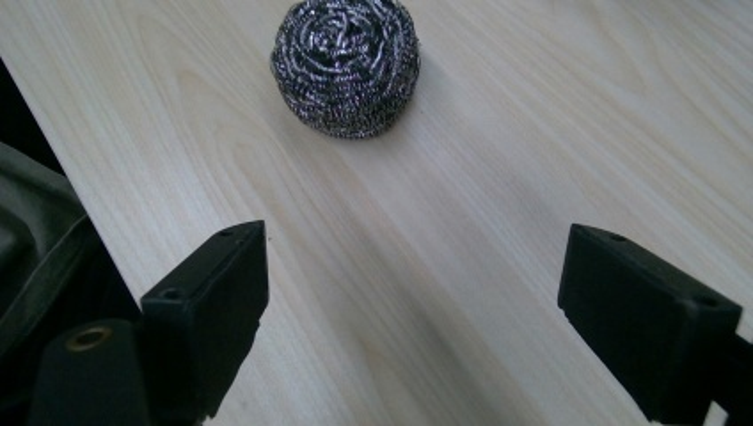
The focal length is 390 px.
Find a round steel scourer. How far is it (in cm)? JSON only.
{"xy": [347, 63], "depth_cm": 14.4}
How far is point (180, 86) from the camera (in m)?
0.19
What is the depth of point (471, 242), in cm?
16.5
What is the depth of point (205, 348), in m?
0.07
